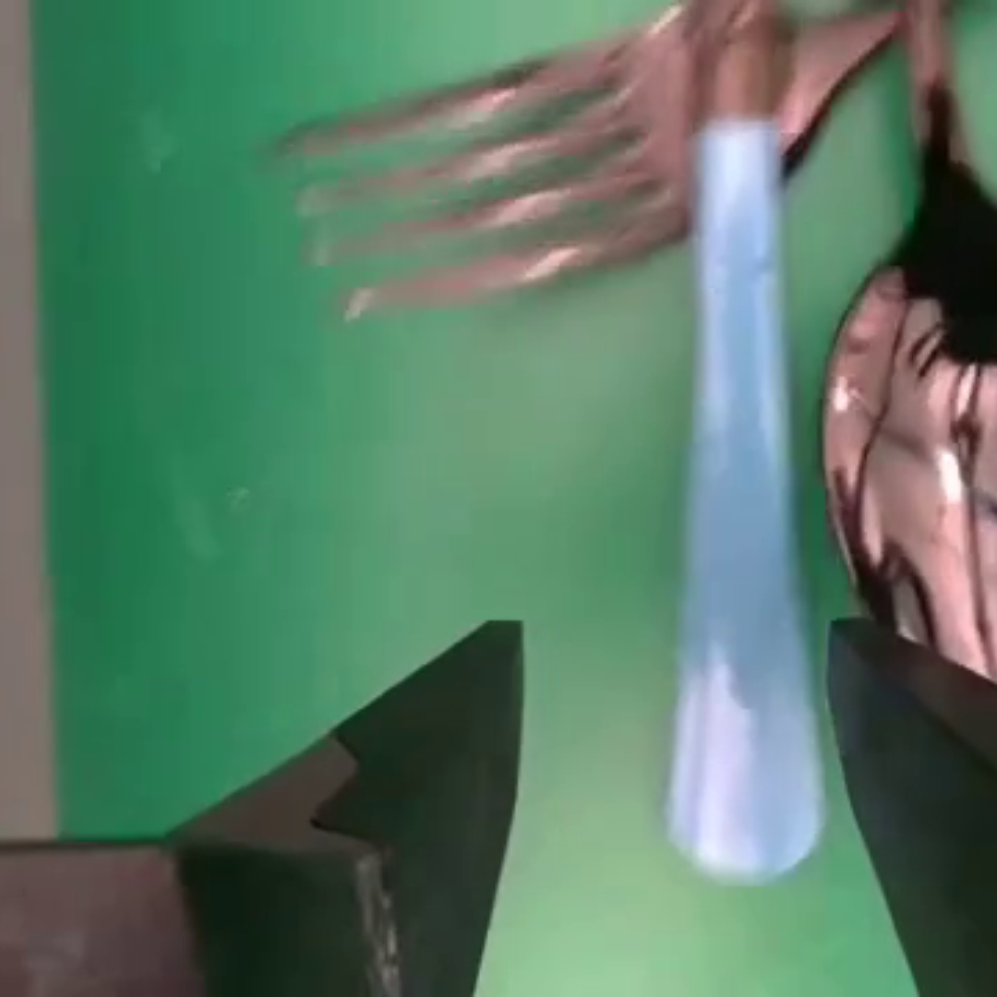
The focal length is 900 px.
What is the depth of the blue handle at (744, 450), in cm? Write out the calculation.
Real span: about 10.0 cm
Edge pixels: (744, 120), (744, 882)
Apparent span = 882 - 120 = 762 px
Depth = focal length * real span / apparent span = 900 * 10.0 / 762 = 11.8 cm
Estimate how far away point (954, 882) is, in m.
0.077
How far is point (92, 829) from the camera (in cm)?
14.4
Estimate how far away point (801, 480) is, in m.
0.116
